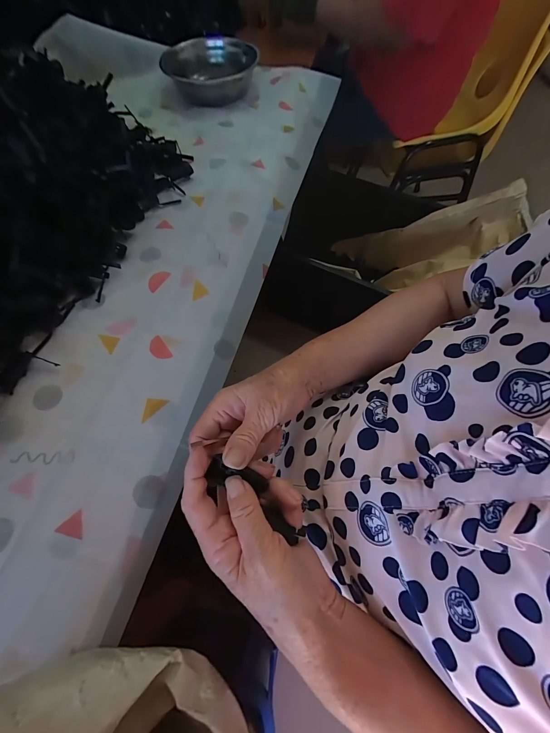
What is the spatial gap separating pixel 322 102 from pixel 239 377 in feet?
2.423

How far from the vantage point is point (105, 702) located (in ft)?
0.712

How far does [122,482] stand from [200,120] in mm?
682

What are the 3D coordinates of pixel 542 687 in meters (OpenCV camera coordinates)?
(0.129, 0.156, 0.146)

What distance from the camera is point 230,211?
0.497 m

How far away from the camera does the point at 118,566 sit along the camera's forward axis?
279 millimetres

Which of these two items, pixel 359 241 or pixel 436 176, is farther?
pixel 359 241

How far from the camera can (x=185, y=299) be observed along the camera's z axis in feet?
1.373

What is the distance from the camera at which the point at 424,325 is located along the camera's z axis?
317 millimetres

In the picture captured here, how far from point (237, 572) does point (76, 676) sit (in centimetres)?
15.4

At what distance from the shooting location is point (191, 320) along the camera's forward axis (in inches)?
15.73

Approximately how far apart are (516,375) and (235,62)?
3.004ft

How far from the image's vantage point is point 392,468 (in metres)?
0.228

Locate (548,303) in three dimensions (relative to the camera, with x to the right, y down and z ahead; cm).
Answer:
(16.7, -3.9, 18.3)

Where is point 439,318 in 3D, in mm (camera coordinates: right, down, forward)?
(172, -51, 314)

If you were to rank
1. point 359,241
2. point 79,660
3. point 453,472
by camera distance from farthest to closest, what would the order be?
point 359,241
point 79,660
point 453,472

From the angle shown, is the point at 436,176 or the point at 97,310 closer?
the point at 97,310

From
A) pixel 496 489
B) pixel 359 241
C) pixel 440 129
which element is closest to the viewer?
pixel 496 489

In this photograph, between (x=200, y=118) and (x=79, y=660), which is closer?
(x=79, y=660)

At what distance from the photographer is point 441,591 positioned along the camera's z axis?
0.606ft

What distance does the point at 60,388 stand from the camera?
1.183 ft

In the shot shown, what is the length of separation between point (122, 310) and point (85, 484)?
0.724 ft

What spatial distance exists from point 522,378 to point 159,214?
0.533m
